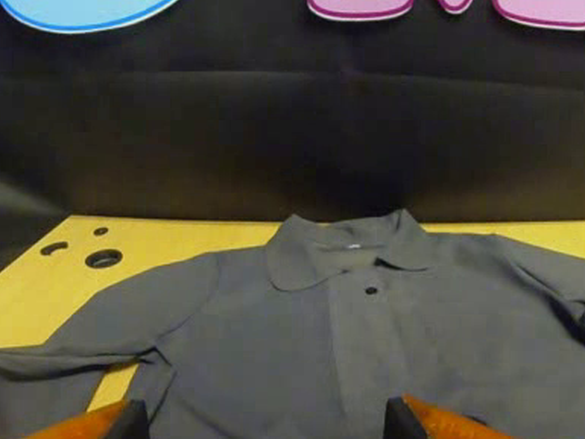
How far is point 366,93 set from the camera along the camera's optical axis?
21.91 inches

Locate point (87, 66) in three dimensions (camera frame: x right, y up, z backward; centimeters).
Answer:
(-26.4, 22.3, -55.9)

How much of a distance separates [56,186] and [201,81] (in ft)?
1.095

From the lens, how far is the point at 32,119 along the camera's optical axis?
24.44 inches

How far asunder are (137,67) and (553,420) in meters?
0.614

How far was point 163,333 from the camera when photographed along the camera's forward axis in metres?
0.472

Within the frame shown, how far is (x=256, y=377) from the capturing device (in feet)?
1.357

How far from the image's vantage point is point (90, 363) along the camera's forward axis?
0.405 m

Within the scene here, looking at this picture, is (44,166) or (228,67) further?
(44,166)

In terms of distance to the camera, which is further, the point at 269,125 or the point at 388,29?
the point at 269,125

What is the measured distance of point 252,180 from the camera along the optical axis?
0.668 m

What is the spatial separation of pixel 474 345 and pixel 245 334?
0.228 m

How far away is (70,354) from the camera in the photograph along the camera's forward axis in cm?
40.3

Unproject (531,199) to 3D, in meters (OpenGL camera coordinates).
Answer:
(0.337, 0.027, -0.630)

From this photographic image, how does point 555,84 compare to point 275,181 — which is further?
point 275,181

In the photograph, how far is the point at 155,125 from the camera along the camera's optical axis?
613 mm

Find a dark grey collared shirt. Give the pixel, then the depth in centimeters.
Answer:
(330, 394), 38.2 centimeters

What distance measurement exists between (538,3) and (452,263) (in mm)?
368

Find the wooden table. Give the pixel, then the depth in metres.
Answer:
[11, 316], 0.502 metres
